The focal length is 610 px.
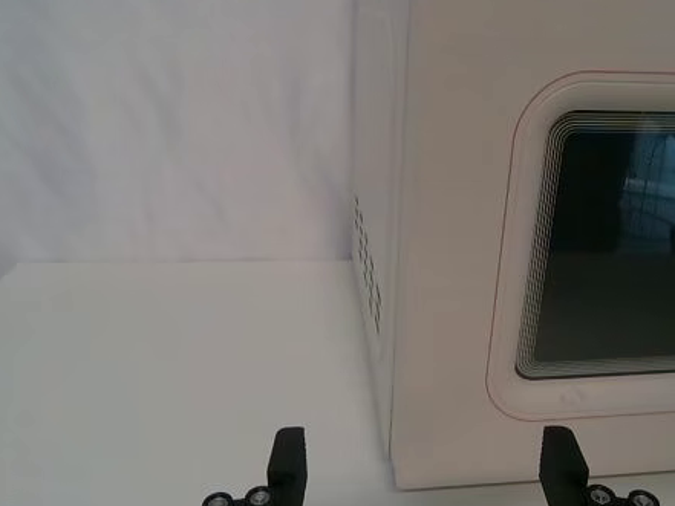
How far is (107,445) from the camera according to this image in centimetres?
35.3

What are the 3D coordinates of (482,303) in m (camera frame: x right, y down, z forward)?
(0.061, 0.021, 0.252)

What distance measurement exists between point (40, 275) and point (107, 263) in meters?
0.054

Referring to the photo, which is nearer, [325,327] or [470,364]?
[470,364]

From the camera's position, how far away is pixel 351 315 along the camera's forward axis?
488 millimetres

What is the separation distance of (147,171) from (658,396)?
43.5cm

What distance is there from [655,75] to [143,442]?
1.048 feet

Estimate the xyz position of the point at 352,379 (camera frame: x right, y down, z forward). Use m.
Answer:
(0.011, 0.085, 0.411)

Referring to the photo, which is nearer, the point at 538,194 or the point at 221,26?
the point at 538,194

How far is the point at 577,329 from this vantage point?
26.7cm

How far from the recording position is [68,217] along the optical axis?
0.556 meters

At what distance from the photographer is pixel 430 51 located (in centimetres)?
20.8

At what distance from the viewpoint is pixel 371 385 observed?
1.324 feet

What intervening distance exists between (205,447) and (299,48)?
31.9 centimetres

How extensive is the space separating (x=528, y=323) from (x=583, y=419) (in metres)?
0.064

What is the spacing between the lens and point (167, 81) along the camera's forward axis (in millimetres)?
509

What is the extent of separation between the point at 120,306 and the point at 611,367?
0.369 m

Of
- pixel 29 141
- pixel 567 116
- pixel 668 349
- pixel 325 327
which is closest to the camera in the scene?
pixel 567 116

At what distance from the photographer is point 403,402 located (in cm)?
27.6

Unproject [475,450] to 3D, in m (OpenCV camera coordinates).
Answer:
(0.066, 0.095, 0.288)

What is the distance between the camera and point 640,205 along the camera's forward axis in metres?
0.243

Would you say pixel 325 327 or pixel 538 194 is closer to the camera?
pixel 538 194

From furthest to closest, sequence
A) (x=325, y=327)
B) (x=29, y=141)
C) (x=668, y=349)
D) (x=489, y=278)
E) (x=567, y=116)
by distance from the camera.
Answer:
(x=29, y=141)
(x=325, y=327)
(x=668, y=349)
(x=489, y=278)
(x=567, y=116)
